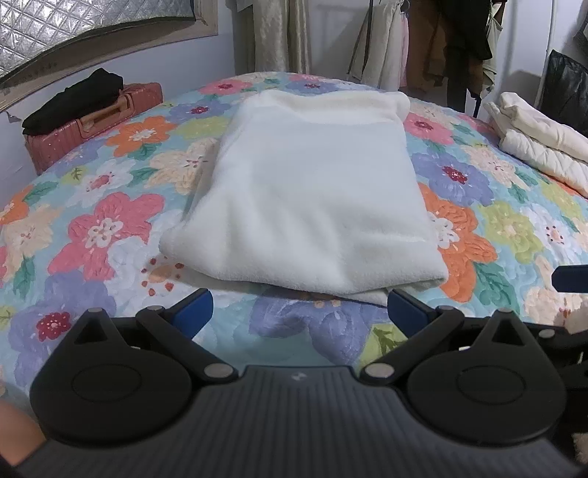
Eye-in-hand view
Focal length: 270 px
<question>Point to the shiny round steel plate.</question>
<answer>I can't see the shiny round steel plate here.</answer>
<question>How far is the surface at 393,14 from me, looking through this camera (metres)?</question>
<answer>~0.74 m.</answer>
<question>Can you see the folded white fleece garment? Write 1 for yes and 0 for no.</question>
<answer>1</answer>
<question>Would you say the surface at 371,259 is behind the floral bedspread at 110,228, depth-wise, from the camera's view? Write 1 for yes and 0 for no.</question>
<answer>0</answer>
